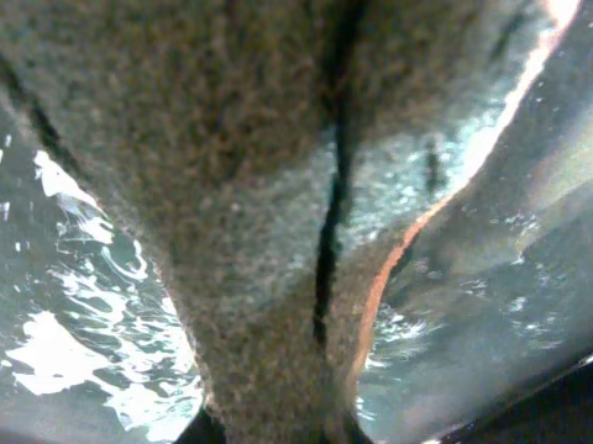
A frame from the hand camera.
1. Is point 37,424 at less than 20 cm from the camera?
yes
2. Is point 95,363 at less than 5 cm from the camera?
no
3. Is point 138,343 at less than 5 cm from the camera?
no
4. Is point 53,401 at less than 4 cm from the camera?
no
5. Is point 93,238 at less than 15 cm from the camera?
yes
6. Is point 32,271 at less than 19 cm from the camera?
yes
